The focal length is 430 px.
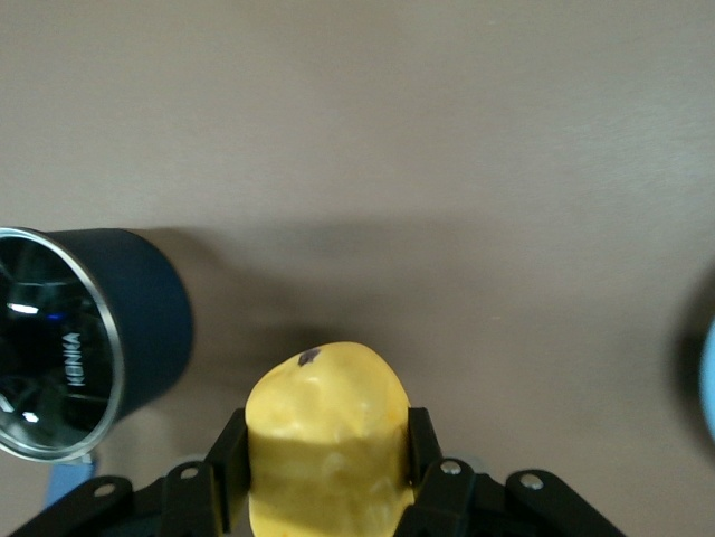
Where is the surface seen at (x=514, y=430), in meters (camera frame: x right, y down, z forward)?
(0.107, 0.111, 0.300)

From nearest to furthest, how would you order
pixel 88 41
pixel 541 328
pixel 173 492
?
1. pixel 173 492
2. pixel 541 328
3. pixel 88 41

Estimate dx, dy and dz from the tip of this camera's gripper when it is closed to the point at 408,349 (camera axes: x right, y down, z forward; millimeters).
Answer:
(46, -3, 149)

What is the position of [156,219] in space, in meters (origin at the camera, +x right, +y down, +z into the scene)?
(-0.168, -0.042, 0.357)

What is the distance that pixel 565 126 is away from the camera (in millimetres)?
265

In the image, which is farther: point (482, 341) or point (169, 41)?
point (169, 41)

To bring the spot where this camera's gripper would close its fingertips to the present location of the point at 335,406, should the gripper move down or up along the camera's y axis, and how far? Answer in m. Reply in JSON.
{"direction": "up", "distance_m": 0.019}

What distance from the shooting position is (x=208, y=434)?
37.3 cm

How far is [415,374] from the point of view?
0.314 metres

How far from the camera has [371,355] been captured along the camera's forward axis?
15.0 cm

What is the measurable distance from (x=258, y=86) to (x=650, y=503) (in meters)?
0.393

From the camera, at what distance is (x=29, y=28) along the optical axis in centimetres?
36.5

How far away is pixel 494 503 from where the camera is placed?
0.346 feet

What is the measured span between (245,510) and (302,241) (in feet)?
0.657

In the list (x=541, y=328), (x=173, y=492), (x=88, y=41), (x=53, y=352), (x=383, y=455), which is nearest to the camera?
(x=173, y=492)

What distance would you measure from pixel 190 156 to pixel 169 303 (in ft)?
0.387

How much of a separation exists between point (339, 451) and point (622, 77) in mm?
265

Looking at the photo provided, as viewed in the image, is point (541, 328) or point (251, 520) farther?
point (541, 328)

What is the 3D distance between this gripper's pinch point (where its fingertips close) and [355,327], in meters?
0.159

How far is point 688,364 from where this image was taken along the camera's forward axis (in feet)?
0.865

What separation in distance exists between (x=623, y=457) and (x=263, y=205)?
1.000 feet

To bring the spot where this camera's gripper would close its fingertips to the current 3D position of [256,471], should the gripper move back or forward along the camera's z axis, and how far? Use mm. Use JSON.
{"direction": "back", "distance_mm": 27}

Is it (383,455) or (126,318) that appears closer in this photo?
(383,455)

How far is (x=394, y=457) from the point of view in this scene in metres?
0.131

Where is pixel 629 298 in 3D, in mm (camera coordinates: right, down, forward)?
(168, 17, 268)

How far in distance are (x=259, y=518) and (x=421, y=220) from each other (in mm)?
211

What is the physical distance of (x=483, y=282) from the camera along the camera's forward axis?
0.957 feet
